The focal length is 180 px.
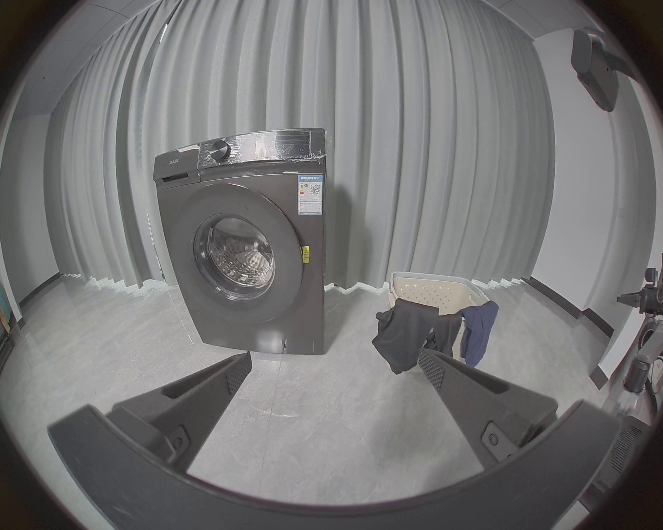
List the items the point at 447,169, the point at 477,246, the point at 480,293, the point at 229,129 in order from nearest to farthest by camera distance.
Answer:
the point at 480,293 → the point at 229,129 → the point at 447,169 → the point at 477,246

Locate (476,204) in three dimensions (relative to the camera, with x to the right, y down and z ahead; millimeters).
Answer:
(1087, -449, 1074)

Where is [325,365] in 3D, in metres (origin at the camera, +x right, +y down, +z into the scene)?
(-0.022, 0.427, 0.696)

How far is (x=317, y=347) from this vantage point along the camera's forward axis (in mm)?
709

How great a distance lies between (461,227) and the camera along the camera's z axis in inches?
42.85

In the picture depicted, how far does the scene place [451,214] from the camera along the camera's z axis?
1102 mm

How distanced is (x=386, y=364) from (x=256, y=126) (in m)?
1.389

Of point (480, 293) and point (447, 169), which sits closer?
point (480, 293)

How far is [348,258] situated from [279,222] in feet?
2.358

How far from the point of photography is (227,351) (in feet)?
2.342

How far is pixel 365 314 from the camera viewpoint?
3.346 feet

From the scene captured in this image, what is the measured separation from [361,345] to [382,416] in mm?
343

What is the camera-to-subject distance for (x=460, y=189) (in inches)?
39.85

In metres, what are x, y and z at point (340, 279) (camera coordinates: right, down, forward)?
(0.070, 0.101, 1.226)

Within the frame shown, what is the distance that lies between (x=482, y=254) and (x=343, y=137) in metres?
1.399

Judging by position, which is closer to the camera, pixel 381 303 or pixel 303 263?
pixel 303 263

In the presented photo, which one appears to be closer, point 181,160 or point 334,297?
point 181,160

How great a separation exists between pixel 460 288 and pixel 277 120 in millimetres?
1266

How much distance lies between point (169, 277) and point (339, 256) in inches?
52.78

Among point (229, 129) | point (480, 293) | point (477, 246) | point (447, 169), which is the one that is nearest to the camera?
point (480, 293)

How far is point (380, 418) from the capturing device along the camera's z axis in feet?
1.589

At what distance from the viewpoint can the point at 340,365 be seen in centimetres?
70.0

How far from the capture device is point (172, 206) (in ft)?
1.527
